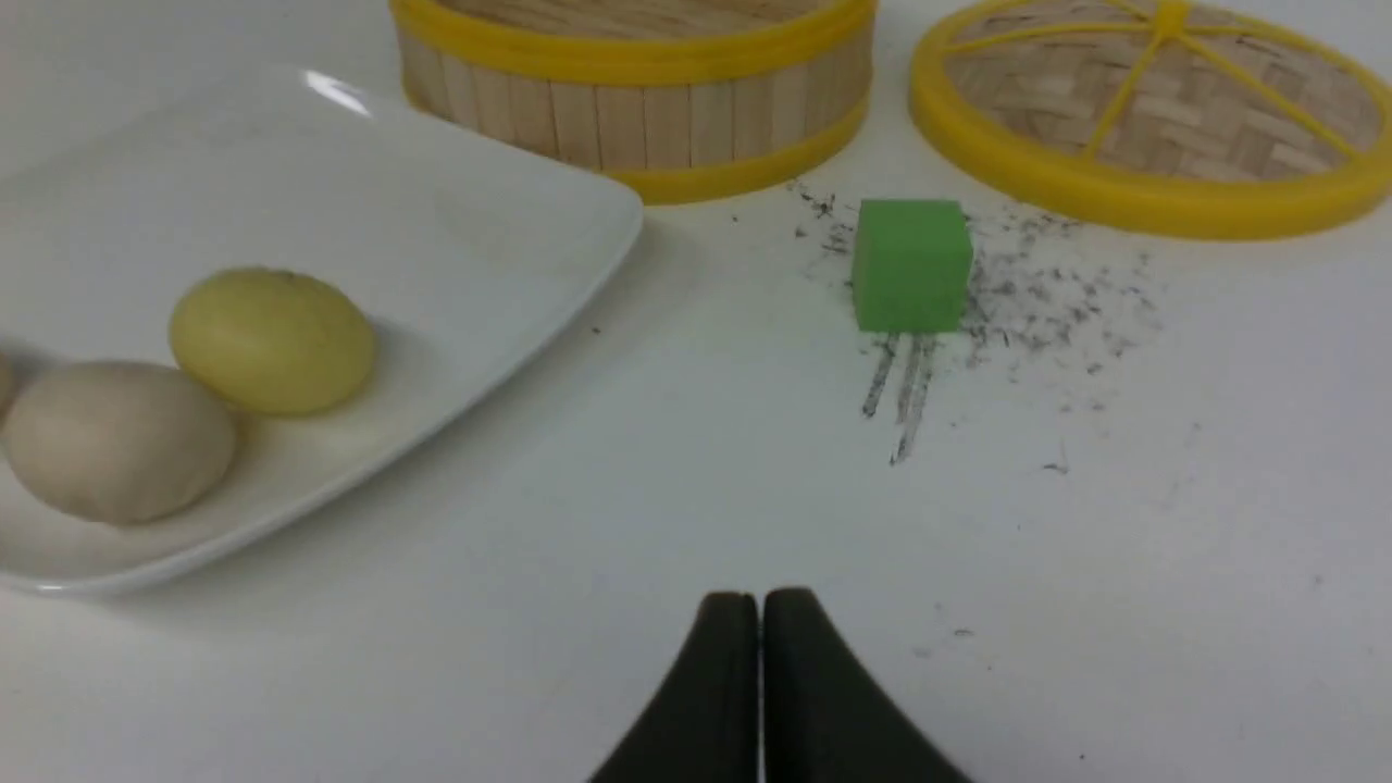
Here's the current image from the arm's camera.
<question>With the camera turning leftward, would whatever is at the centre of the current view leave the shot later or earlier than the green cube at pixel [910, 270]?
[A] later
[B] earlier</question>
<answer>A</answer>
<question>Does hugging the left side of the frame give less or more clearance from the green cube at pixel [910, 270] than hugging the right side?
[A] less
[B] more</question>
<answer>B</answer>
